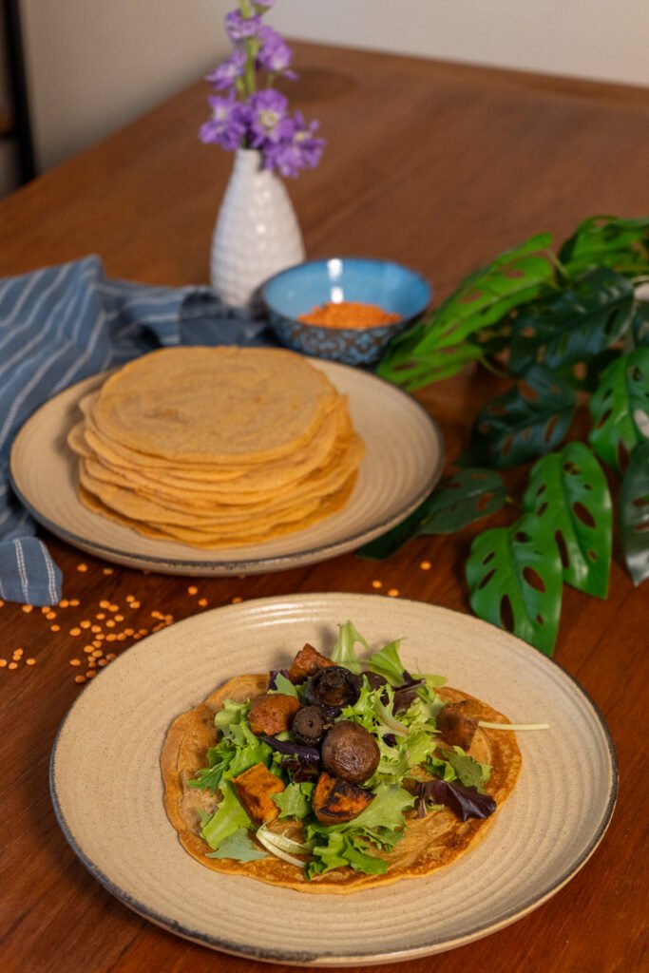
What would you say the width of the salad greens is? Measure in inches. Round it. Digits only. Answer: 5
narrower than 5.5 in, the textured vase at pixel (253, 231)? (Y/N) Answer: Y
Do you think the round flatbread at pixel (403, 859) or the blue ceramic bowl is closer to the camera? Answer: round flatbread
